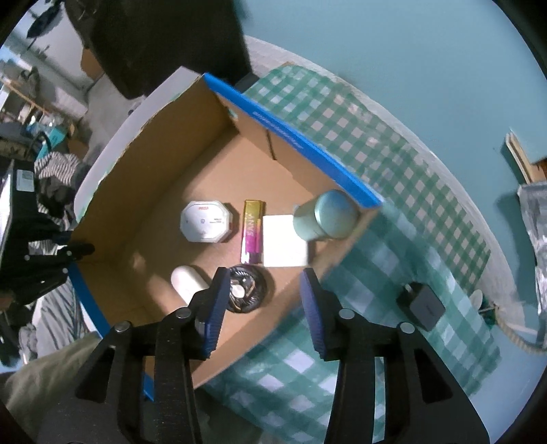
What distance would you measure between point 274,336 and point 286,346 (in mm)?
22

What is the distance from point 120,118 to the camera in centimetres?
119.0

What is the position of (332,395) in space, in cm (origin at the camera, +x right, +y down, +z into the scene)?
(9.9, 25.6, 21.8)

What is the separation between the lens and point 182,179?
0.28 metres

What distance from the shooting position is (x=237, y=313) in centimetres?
25.2

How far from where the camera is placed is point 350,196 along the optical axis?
17.0 cm

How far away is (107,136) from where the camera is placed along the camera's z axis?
1.20 meters

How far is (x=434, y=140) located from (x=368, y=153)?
0.777 ft

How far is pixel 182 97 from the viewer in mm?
187

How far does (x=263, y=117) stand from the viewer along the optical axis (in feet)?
0.57

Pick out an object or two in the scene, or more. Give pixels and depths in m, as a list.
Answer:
- green cylinder (325, 214): 0.168 m
- black adapter (422, 305): 0.190 m

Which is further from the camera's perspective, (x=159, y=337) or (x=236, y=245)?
(x=236, y=245)

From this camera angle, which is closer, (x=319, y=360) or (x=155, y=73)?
(x=319, y=360)

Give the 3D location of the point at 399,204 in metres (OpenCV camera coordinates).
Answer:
(0.413, -0.050, 0.551)

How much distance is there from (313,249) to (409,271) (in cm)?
14.2

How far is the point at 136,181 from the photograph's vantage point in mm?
224

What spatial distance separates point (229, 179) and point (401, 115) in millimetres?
607
